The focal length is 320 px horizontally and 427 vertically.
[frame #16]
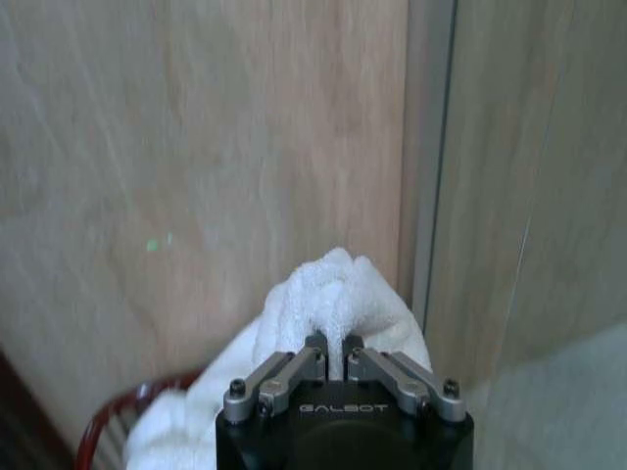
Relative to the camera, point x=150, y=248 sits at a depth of 37.1cm.
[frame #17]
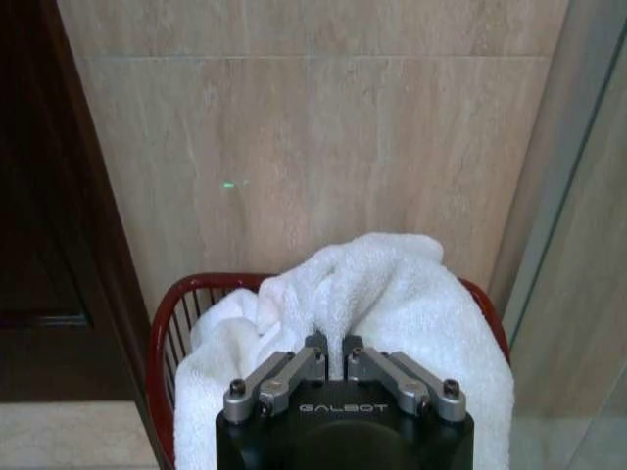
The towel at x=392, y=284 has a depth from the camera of 21.4cm.
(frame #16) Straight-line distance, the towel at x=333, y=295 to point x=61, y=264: 33.0cm.
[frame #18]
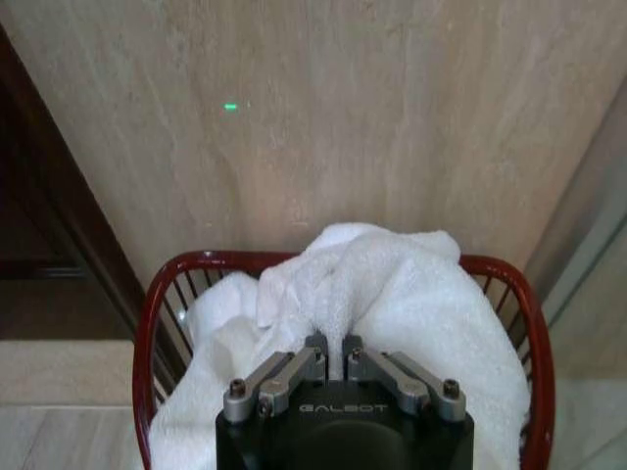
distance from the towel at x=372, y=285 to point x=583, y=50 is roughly 22.8cm
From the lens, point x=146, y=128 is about 30.1cm away.
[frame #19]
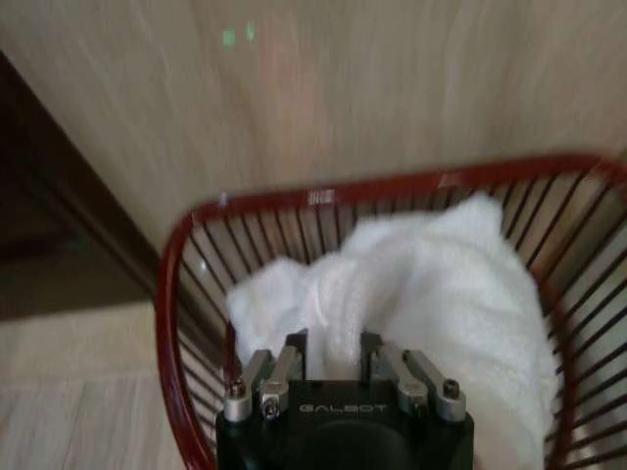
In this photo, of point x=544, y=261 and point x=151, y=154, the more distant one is point x=544, y=261.
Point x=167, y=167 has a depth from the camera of 29.8cm.
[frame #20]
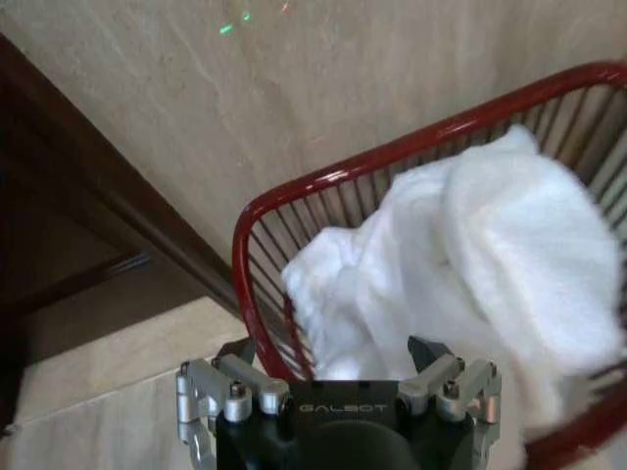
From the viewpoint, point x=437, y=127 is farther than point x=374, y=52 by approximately 6.0cm.
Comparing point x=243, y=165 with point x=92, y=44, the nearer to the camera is point x=92, y=44.
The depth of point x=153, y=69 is 25.2cm.
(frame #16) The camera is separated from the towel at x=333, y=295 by 21.2cm.
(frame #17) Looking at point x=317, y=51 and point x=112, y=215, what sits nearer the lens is point x=317, y=51.
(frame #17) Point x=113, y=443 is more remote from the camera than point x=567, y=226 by 31.5cm.
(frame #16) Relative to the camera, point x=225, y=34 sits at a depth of 30.8cm.
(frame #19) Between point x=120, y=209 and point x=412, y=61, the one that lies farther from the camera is point x=120, y=209.
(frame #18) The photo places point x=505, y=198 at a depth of 33.5cm.
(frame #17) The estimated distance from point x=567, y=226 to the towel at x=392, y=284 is 27.3cm.
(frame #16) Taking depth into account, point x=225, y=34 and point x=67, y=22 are 13.3cm apart.
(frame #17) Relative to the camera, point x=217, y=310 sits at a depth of 41.8cm.
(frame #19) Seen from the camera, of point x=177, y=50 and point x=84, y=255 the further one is point x=84, y=255.
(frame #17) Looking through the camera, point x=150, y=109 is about 35.5cm away.
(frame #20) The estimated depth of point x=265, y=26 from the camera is 24.5cm.
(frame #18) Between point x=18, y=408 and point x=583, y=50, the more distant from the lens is point x=18, y=408.
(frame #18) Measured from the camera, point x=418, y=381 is 13.7cm away.
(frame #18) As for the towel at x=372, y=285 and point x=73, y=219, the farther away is point x=73, y=219.
